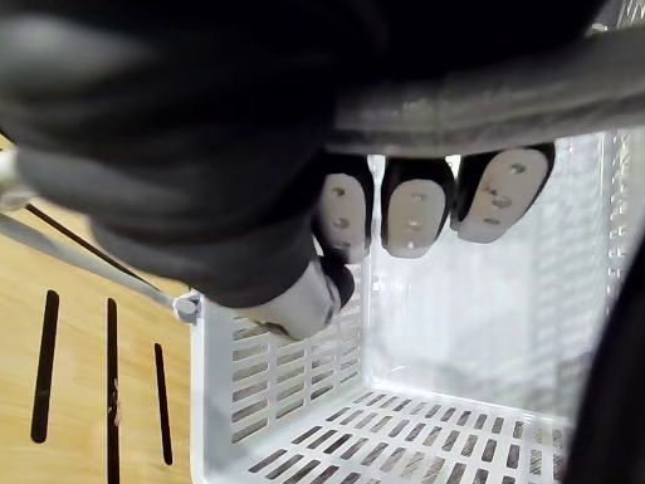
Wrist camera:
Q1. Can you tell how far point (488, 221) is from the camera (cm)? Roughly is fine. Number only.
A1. 10

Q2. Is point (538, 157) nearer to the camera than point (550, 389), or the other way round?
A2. point (538, 157)

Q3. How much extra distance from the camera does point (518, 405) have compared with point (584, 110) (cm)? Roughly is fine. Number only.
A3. 25

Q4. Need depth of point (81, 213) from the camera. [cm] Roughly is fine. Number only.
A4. 7

